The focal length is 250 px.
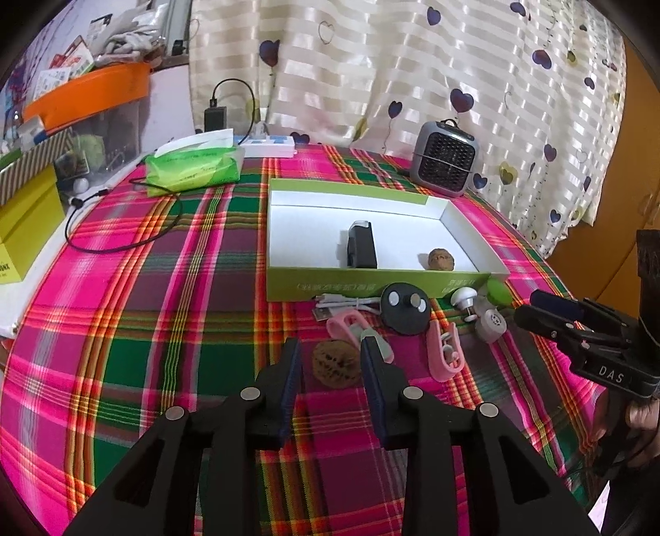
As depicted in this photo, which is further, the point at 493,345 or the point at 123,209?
the point at 123,209

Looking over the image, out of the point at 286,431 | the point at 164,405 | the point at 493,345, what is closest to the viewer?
the point at 286,431

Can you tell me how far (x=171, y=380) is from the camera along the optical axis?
0.129m

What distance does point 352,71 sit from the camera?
0.399 meters

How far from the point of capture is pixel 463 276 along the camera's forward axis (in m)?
0.205

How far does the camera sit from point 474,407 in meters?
0.148

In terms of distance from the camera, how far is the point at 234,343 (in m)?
0.159

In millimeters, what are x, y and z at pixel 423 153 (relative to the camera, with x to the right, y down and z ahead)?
(168, -227, 393)

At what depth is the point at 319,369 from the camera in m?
0.139

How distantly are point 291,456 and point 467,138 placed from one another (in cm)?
50.3

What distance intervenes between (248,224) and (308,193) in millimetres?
80

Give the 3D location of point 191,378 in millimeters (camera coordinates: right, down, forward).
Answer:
(-87, 62, 134)

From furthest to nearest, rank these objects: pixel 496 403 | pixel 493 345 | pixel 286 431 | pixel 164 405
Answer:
1. pixel 493 345
2. pixel 496 403
3. pixel 164 405
4. pixel 286 431

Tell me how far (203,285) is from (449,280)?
8.17 inches

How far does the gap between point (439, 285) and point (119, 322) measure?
0.268 meters

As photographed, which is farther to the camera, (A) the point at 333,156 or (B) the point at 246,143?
(A) the point at 333,156

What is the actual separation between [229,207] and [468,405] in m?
0.308

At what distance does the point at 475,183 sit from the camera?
1.974 feet

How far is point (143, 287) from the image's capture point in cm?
17.2

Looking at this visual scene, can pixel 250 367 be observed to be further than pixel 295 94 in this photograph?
No

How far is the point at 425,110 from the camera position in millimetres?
476

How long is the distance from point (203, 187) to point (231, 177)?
44 mm

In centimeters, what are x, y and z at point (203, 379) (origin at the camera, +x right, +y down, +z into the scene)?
(-7.9, 6.2, 13.6)
